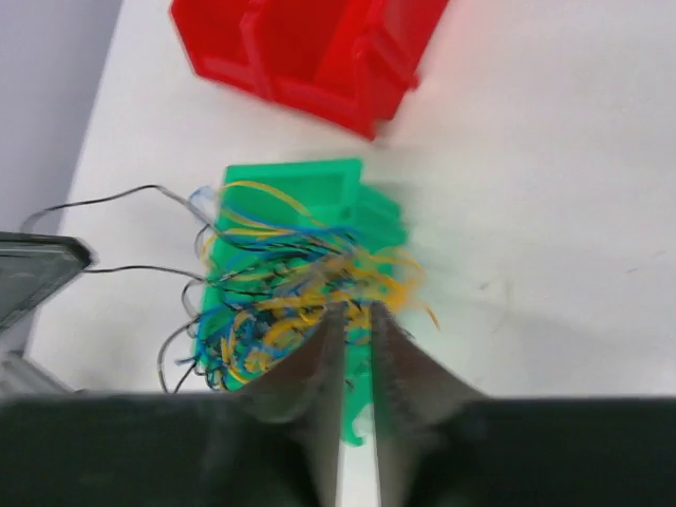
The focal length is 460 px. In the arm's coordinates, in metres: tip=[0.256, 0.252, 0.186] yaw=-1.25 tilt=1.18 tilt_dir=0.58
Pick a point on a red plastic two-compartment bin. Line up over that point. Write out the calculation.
Red plastic two-compartment bin: pixel (324, 55)
Going straight down, the gripper lands at: (503, 335)
Error right in the image ≈ -0.135 m
Error up in the image ≈ 0.253 m
Image right, in the arm's axes = (cos(yaw), sin(yaw)) = (cos(-1.25), sin(-1.25)) = (0.315, -0.949)
Image up, in the arm's axes = (-sin(yaw), cos(yaw)) = (0.949, 0.315)
Move = error right × image right + error up × image up = -0.135 × (0.315, -0.949) + 0.253 × (0.949, 0.315) = (0.198, 0.208) m
Goal = tip + move = (0.256, 0.252) + (0.198, 0.208) = (0.454, 0.460) m
Length of the move = √(0.198² + 0.208²) = 0.287 m
Lined up before the move (within 0.02 m)? 0.287 ≥ 0.02, so no
